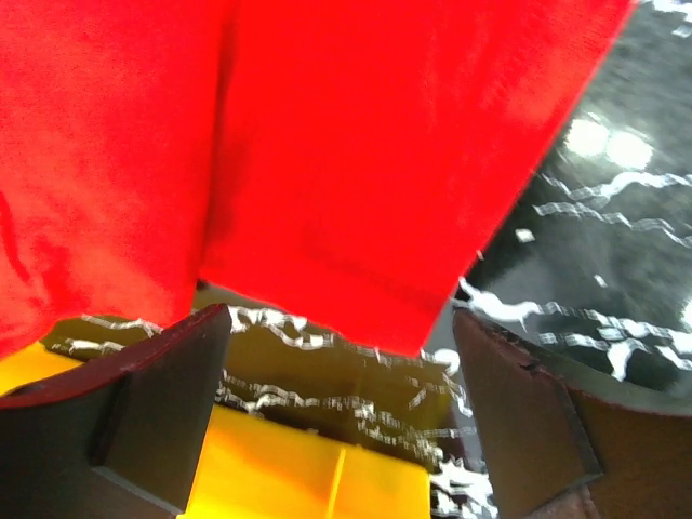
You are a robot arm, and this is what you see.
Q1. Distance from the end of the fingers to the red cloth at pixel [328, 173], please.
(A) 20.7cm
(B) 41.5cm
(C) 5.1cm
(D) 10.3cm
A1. C

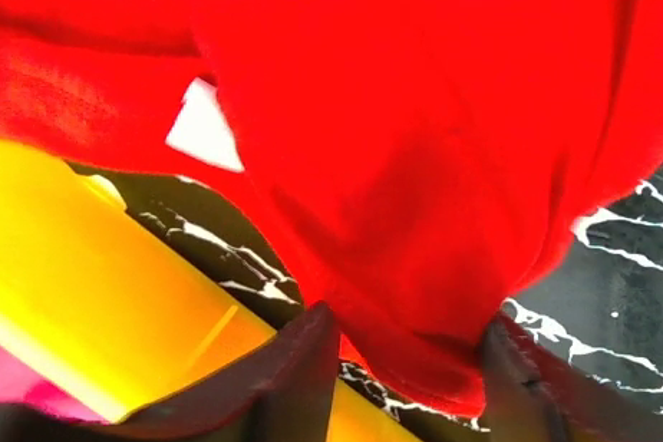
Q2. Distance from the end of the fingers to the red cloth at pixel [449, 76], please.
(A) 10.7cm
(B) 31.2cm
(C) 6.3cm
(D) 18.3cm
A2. C

